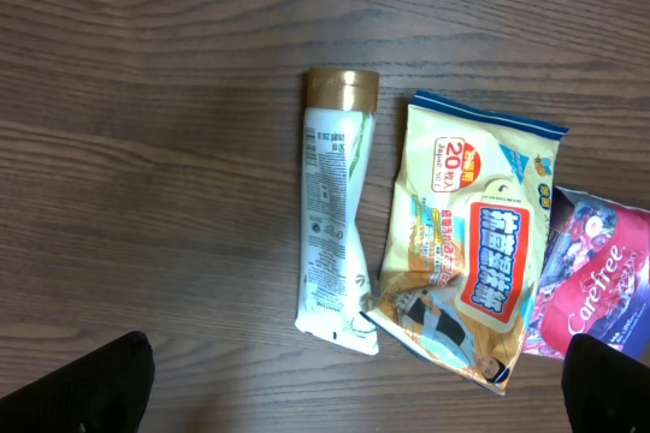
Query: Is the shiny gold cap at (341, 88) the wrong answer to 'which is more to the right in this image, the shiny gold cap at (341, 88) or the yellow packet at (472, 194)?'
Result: yes
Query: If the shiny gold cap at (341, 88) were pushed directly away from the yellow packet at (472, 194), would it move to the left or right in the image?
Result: left
